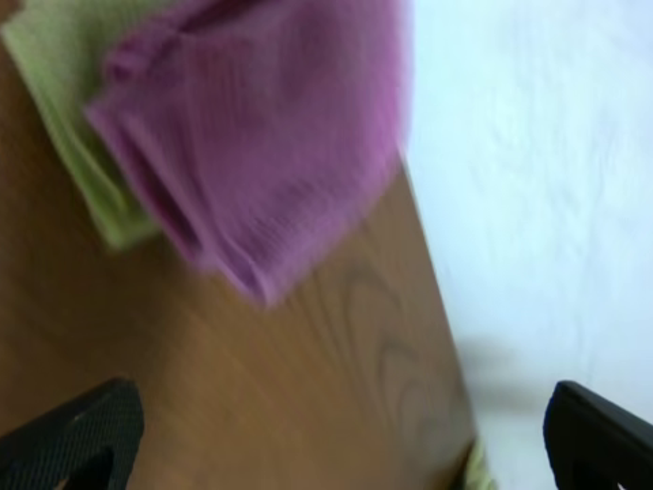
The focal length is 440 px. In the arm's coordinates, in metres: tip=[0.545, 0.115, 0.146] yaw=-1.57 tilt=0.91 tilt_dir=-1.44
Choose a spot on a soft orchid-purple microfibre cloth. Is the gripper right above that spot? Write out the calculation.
Soft orchid-purple microfibre cloth: at (246, 115)
Spot straight below the gripper: (38, 236)
Gap right in the picture ≈ 0.065 m
Gap up in the picture ≈ 0.051 m
Picture right, in the arm's axes = (cos(yaw), sin(yaw)) = (cos(-1.57), sin(-1.57)) = (0.001, -1.000)
Picture up, in the arm's axes = (-sin(yaw), cos(yaw)) = (1.000, 0.001)
Move = gap right * picture right + gap up * picture up = 0.065 * (0.001, -1.000) + 0.051 * (1.000, 0.001) = (0.051, -0.065) m
New position = tip + move = (0.545, 0.115) + (0.051, -0.065) = (0.596, 0.050) m
Distance to move = sqrt(0.051^2 + (-0.065)^2) = 0.083 m
Lined up (within 0.02 m)? 0.083 >= 0.02, so no
